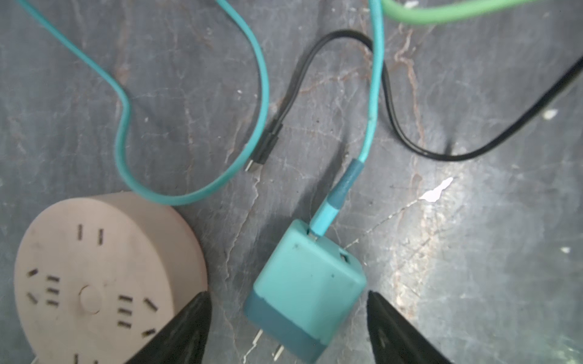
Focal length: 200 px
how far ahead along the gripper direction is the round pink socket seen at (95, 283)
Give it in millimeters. Approximately 11 millimeters.
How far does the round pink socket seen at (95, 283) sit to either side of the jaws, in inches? It's 3.8 inches to the left.
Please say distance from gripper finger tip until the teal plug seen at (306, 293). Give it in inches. Estimated at 0.5 inches.
